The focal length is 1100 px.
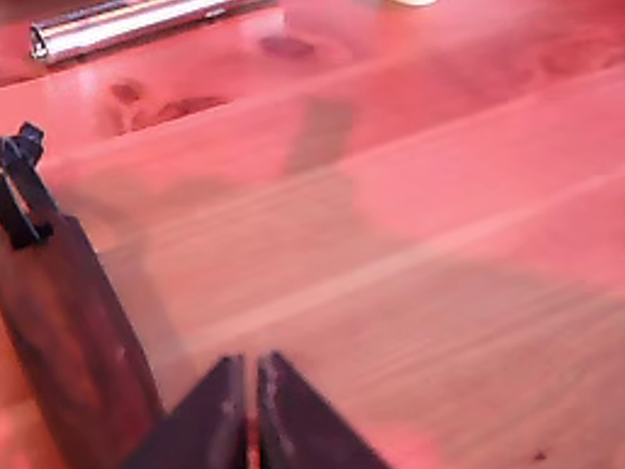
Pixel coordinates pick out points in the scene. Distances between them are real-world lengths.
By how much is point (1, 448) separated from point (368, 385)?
97 millimetres

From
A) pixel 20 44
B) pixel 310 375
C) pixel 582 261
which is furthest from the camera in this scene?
pixel 20 44

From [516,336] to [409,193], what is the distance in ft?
0.220

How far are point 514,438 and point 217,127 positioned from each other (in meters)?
0.155

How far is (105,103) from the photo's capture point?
0.393m

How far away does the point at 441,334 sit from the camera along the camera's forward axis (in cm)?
31.6

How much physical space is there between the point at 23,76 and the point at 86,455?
0.192 metres

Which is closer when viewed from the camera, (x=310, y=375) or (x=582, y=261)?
(x=310, y=375)

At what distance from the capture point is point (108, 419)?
10.08 inches

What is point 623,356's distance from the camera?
314 mm

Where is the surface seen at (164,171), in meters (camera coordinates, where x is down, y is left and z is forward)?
(-0.021, 0.050, 0.364)

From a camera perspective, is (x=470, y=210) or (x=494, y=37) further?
(x=494, y=37)

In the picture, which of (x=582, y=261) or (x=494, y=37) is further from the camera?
(x=494, y=37)

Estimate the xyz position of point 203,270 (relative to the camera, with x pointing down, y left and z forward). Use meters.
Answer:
(0.011, 0.033, 0.329)

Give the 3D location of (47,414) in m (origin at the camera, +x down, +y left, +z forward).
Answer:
(0.044, 0.065, 0.269)

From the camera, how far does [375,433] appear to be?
288 mm

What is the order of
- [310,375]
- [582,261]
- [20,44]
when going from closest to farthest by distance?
[310,375], [582,261], [20,44]

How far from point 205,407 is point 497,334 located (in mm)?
211

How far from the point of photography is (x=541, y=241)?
0.349 m

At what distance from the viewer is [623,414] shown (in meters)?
0.299

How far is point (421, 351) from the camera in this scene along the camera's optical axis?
31.1 centimetres

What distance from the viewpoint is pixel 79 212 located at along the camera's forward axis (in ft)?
1.132

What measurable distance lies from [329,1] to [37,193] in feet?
0.635
